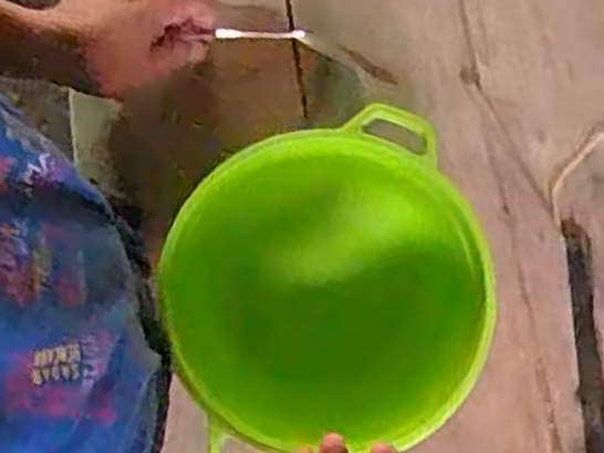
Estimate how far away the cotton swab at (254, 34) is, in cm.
67.7
